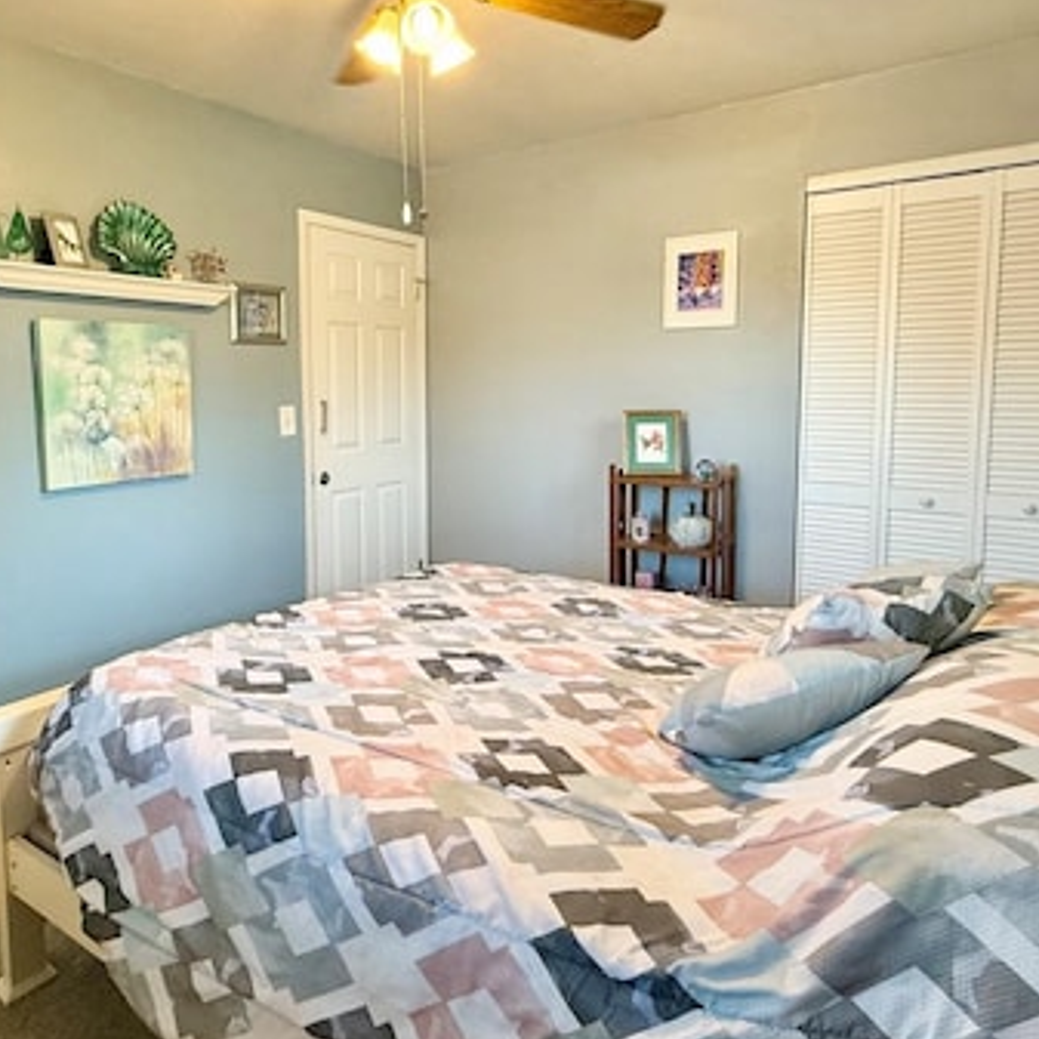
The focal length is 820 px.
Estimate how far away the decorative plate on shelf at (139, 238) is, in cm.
293.2
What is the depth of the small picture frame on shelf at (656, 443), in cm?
354.5
